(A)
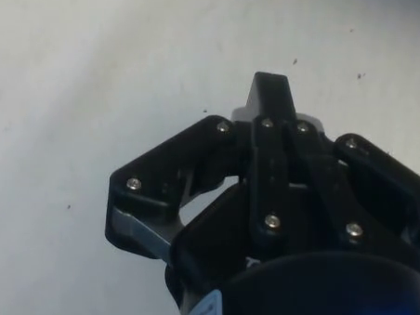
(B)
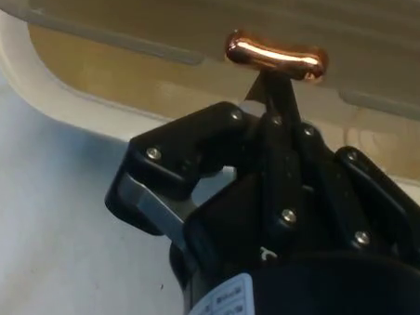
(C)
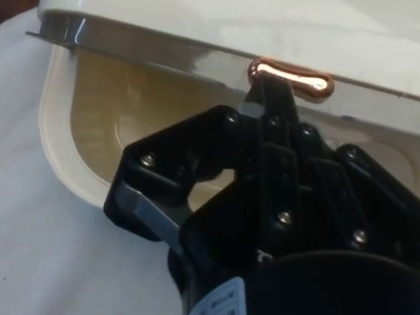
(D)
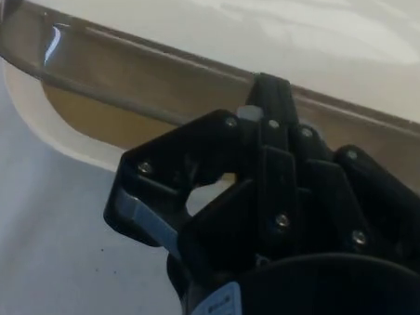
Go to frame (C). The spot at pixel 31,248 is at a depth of 22.6 inches.
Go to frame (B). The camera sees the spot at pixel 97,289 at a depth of 18.2 inches.
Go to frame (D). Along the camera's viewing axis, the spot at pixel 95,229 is 22.8 inches out.
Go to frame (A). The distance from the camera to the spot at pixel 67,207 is 17.8 inches.
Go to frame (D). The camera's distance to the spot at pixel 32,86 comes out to 15.2 inches.
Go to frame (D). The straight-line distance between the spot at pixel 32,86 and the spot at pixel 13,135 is 7.1 inches.
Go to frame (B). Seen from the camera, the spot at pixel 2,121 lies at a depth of 18.9 inches.
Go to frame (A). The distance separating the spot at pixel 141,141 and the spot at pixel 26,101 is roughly 3.7 inches.
